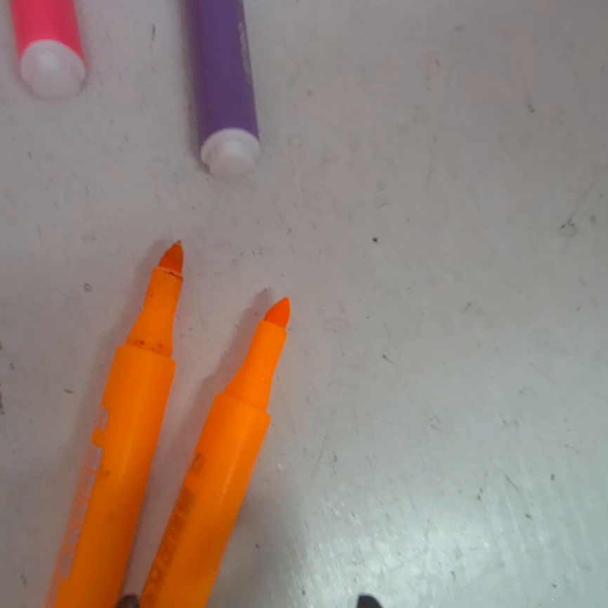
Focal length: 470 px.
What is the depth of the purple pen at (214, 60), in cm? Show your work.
Actual size ≈ 1.5 cm
Edges: (190, 63), (249, 56)
Apparent size = sqrt((249 - 190)^2 + (63 - 56)^2) = 59 px
Distance from the camera = focal length * actual size / apparent size = 470 * 1.5 / 59 = 11.9 cm
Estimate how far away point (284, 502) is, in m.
0.122
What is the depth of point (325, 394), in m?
0.125
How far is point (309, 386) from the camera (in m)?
0.125
